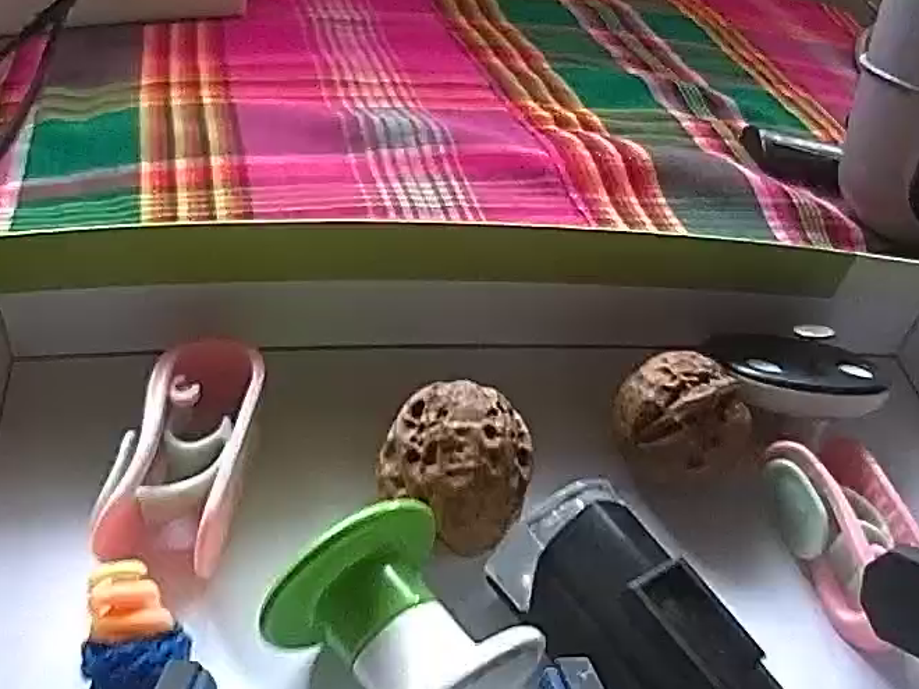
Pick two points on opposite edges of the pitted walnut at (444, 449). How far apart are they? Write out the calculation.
Physical size ≈ 2.8 cm
Opposite edges: (399, 408), (519, 516)
Apparent size = √((519 − 399)² + (516 − 408)²) = 161 px
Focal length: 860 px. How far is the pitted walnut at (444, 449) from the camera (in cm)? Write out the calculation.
Depth = focal length × physical size / apparent size = 860 × 2.8 / 161 = 15.0 cm
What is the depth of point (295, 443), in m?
0.17
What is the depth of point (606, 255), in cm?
17.9
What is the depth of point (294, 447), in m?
0.17
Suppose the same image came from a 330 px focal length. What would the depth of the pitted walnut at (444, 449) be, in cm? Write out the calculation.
Depth = focal length × physical size / apparent size = 330 × 2.8 / 161 = 5.7 cm
